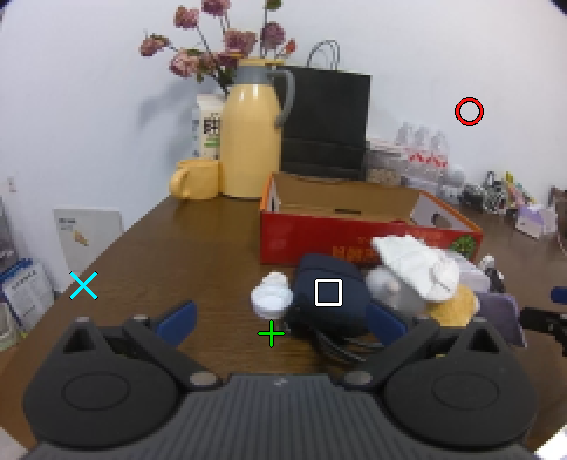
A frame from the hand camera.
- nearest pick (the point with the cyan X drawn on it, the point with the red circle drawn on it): the point with the cyan X drawn on it
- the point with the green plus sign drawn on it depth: 23 cm
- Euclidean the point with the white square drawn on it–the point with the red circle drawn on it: 90 cm
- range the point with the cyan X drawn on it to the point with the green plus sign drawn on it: 24 cm
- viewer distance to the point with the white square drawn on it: 21 cm
